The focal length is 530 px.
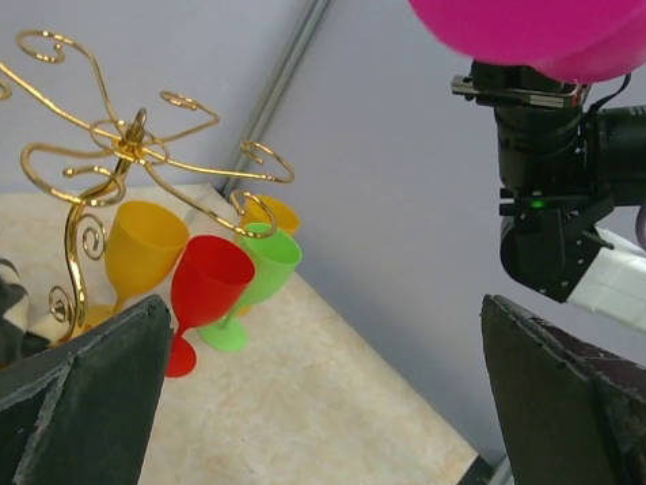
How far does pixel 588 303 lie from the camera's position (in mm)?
402

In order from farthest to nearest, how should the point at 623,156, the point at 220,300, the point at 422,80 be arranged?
1. the point at 422,80
2. the point at 220,300
3. the point at 623,156

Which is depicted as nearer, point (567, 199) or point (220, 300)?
point (567, 199)

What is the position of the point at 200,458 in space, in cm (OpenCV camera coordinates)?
(-13.4, 23.5, 57.6)

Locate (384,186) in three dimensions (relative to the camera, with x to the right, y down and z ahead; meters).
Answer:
(0.107, -0.096, 0.918)

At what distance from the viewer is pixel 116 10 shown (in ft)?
2.32

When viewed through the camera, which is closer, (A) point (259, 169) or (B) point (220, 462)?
(B) point (220, 462)

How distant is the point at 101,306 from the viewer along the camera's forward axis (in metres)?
0.67

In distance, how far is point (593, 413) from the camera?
3.39 inches

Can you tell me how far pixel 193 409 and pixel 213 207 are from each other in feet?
1.57

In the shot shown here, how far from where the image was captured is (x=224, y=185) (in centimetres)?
110.5

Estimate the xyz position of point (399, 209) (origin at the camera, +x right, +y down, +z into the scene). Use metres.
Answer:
(0.131, -0.056, 0.908)

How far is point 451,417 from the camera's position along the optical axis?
893mm

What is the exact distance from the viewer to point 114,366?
11.0 cm

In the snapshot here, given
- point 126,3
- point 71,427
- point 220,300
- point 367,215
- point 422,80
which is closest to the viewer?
point 71,427

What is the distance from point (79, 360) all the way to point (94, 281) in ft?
2.16

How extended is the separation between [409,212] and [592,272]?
1.685 ft

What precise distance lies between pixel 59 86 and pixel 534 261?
653 mm

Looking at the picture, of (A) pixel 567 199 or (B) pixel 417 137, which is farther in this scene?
(B) pixel 417 137

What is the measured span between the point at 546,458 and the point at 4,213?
2.571 ft

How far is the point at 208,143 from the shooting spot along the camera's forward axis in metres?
1.01

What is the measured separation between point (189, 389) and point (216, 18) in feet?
1.85

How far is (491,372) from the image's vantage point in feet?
0.46
